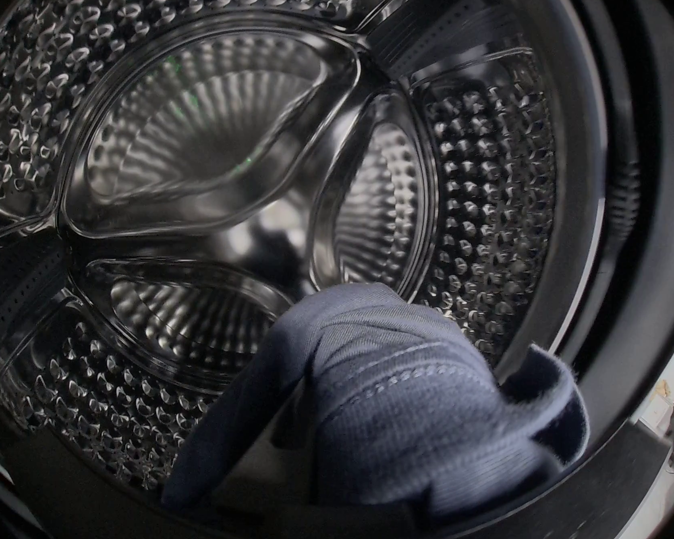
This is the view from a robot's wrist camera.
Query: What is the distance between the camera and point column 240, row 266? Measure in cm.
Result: Around 20.8 cm.
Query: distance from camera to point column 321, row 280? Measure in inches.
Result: About 9.4 in.
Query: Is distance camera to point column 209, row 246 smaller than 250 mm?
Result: yes
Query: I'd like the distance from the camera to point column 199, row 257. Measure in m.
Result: That's 0.192 m.
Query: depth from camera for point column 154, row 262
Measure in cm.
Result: Approximately 17.7 cm.
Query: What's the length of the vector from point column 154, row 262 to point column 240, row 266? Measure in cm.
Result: 9.7 cm or so.
